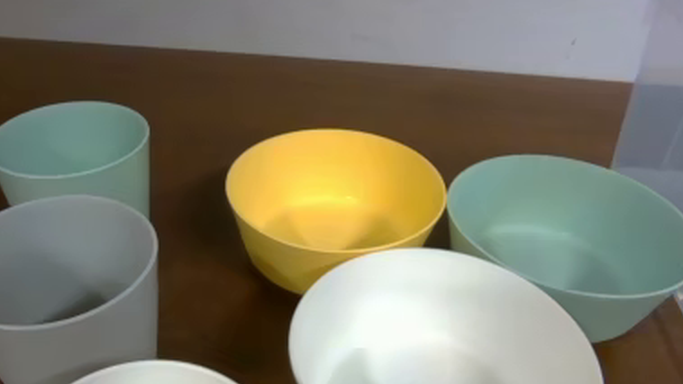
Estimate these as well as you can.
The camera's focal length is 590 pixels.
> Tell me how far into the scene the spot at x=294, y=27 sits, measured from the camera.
Roughly 58.4 centimetres.
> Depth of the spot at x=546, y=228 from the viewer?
Roughly 37.1 centimetres.
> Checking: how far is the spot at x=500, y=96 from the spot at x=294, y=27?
Roughly 20.4 centimetres.
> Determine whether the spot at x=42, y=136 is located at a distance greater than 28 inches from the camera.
No.
